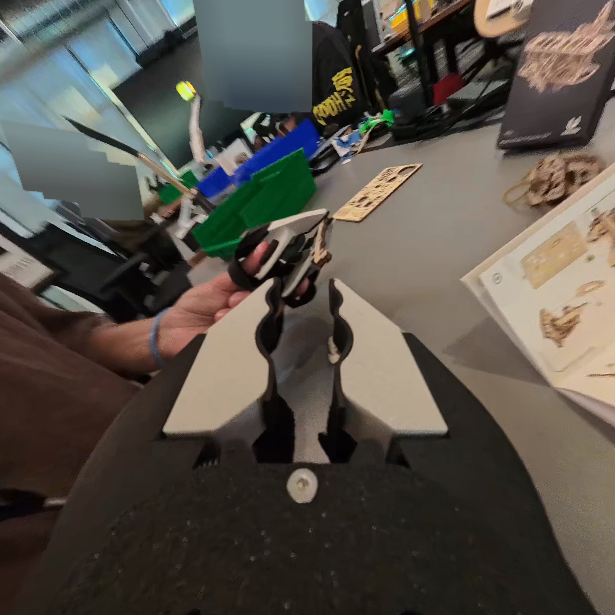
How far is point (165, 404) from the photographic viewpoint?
0.227ft

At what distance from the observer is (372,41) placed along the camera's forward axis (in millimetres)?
2127

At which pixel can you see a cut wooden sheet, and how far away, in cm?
[376, 193], 48.4 cm

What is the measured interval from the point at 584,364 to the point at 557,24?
15.02 inches

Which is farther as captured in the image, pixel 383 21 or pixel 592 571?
pixel 383 21

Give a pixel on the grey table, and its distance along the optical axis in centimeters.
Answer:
(432, 259), 29.8 centimeters

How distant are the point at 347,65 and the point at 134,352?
1.33 m

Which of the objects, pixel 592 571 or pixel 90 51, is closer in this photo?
pixel 592 571

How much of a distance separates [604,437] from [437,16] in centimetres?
287.2

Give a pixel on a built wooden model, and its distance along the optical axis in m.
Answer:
(559, 179), 0.234 m

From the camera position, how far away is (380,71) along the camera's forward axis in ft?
4.33

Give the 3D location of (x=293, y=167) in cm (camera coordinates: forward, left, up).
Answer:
(61.4, 3.2, 33.4)

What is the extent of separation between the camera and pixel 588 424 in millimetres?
147

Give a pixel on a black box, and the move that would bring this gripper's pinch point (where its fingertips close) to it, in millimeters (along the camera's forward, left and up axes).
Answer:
[559,73], offset (138, -283, 248)

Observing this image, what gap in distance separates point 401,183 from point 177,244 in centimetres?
99.4

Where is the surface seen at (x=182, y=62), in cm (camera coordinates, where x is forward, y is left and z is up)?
(302.7, 146.4, 287.7)

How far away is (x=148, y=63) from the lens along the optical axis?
2903 mm

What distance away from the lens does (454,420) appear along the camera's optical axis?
65 millimetres

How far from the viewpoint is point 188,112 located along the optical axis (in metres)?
3.20

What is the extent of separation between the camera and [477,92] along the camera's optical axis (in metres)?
0.51

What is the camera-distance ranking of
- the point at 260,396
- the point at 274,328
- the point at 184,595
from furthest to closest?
the point at 274,328
the point at 260,396
the point at 184,595

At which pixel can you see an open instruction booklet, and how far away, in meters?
(565,299), 0.162 meters
